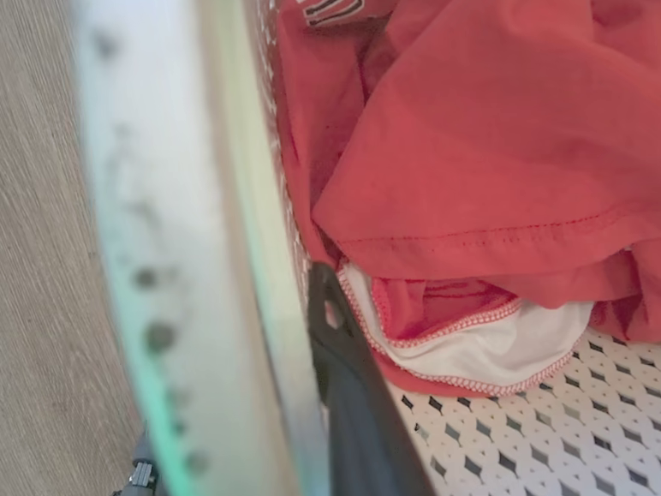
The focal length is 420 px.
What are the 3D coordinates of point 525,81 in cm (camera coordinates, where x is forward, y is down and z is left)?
(10.8, -4.3, -5.0)

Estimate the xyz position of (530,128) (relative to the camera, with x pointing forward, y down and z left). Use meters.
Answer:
(0.119, -0.034, -0.057)

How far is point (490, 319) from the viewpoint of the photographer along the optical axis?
0.534ft

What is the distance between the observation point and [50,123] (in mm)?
339

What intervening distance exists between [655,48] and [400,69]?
0.08m

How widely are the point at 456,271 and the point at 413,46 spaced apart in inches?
2.98

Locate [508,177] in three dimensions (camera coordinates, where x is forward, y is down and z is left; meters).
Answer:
(0.133, -0.022, -0.056)

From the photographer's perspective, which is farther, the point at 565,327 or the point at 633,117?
the point at 565,327

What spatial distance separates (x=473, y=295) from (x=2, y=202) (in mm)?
394

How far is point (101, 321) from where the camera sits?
39.4cm

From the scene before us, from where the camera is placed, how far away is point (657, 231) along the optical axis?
0.14 m

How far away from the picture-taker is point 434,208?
0.14m

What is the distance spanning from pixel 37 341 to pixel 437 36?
1.454 ft

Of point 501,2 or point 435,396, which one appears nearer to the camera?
point 501,2

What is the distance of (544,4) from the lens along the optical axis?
0.327ft

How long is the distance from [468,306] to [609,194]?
0.200ft

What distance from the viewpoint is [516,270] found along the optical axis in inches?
5.75

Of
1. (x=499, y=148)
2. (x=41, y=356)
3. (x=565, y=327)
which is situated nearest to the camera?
(x=499, y=148)

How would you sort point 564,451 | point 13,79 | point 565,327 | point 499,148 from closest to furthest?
point 499,148, point 564,451, point 565,327, point 13,79

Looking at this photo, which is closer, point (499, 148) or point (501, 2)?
point (501, 2)

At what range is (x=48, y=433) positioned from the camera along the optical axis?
41.9 cm

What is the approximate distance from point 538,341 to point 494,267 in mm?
46

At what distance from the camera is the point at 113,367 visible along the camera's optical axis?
40.9 cm
